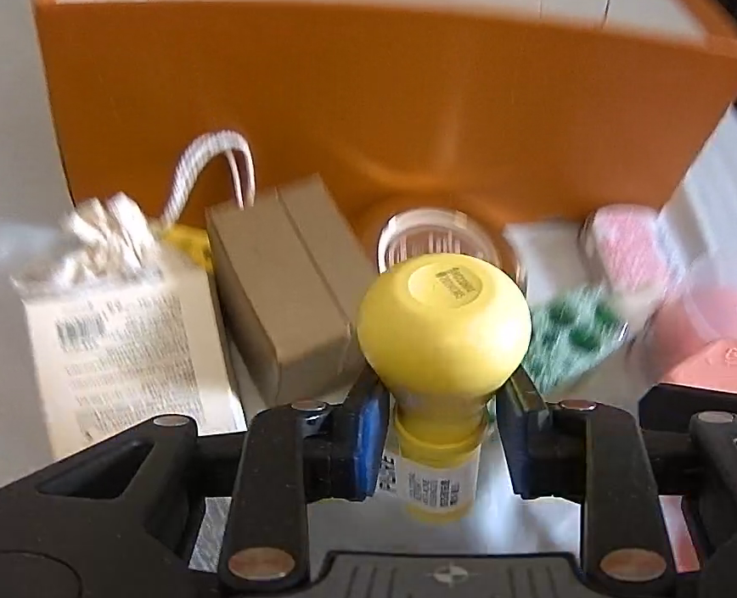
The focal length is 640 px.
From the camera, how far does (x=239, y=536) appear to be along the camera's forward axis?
7.2cm

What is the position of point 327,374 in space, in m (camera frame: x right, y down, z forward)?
(-0.015, 0.026, 0.221)

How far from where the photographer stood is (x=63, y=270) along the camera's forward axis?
0.713 feet

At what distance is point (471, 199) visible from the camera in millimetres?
287

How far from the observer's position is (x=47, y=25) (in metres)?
0.182

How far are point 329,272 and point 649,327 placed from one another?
149 mm

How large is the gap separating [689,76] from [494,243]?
0.114 m

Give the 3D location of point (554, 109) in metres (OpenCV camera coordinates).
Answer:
(0.077, -0.078, 0.247)

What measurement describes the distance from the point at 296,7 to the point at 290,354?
11.3 centimetres

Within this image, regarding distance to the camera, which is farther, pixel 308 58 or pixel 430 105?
pixel 430 105

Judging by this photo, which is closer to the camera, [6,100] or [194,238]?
[194,238]

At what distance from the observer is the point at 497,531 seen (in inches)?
8.73

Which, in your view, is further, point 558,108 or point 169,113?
point 558,108

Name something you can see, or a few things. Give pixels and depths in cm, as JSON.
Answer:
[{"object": "cloth pouch", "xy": [107, 308], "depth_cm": 20.8}, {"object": "yellow bottle", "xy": [442, 333], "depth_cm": 12.3}, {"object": "open orange box", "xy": [396, 86], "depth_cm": 22.8}, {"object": "brown paper bag", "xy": [286, 290], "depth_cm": 20.5}]

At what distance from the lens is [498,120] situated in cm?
24.8

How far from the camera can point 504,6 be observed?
425mm

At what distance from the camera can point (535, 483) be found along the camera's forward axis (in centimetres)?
10.7

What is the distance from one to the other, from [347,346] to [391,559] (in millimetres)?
146
